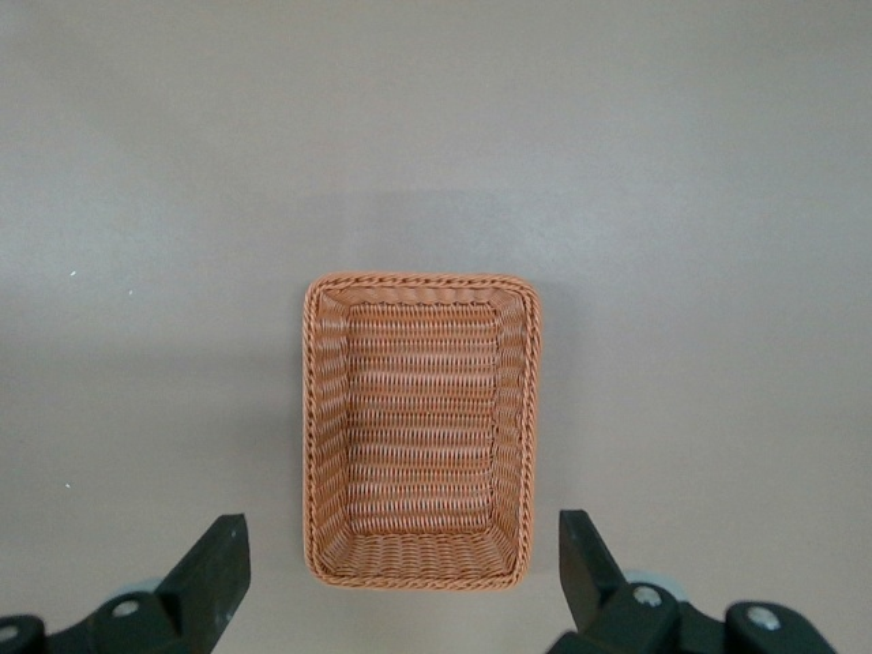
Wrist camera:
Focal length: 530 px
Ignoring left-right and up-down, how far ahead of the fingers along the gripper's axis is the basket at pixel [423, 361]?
43.9 cm
